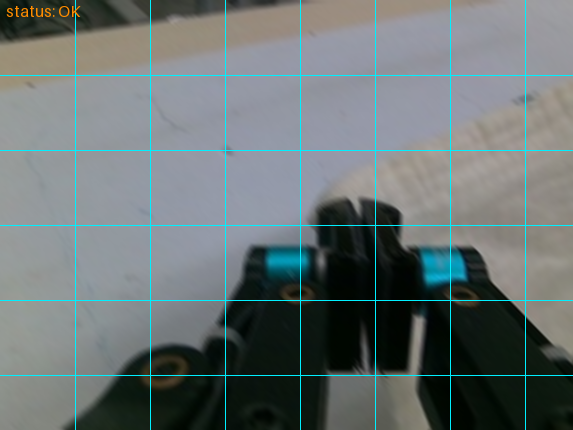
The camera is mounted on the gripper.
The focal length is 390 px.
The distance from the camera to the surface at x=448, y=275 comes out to 77 millimeters.
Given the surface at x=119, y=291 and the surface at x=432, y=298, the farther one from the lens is the surface at x=119, y=291.
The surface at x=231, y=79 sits 267 millimeters from the camera.
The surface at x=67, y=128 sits 223 millimeters from the camera.
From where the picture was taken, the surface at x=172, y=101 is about 246 millimeters away.
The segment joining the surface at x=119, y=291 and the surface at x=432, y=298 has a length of 143 millimeters.
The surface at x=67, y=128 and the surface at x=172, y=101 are 60 millimeters apart.
